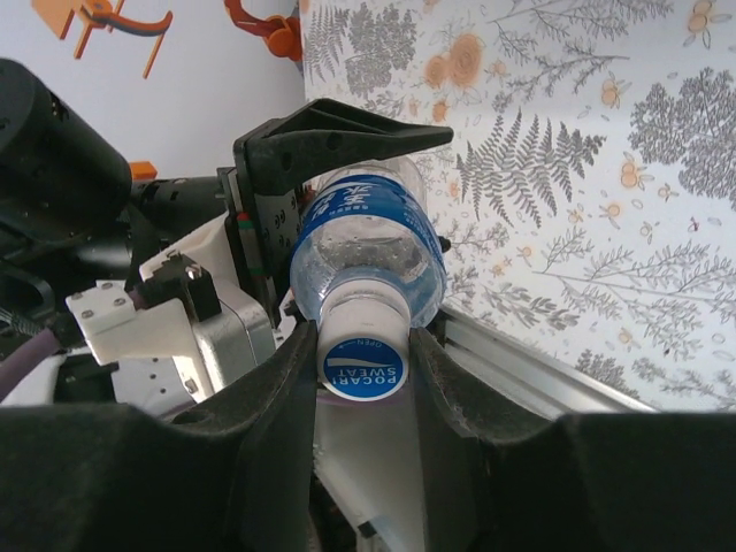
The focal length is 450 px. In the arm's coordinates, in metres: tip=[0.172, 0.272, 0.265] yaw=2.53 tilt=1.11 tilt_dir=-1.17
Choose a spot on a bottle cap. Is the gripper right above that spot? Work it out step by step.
Bottle cap: pixel (363, 359)
Where the gripper would land: (732, 228)
Error right in the image ≈ 0.014 m, ignoring height (the point only appears left of the landing spot because of the viewpoint)
Error up in the image ≈ 0.000 m
Image right, in the arm's axes = (cos(yaw), sin(yaw)) = (cos(2.53), sin(2.53)) = (-0.819, 0.574)
Image up, in the arm's axes = (-sin(yaw), cos(yaw)) = (-0.574, -0.819)
Move = error right × image right + error up × image up = 0.014 × (-0.819, 0.574) + 0.000 × (-0.574, -0.819) = (-0.011, 0.008) m
New position = tip + move = (0.172, 0.272) + (-0.011, 0.008) = (0.161, 0.280) m
Length of the move = √((-0.011)² + 0.008²) = 0.014 m
Lined up (within 0.02 m)? 0.014 < 0.02, so yes
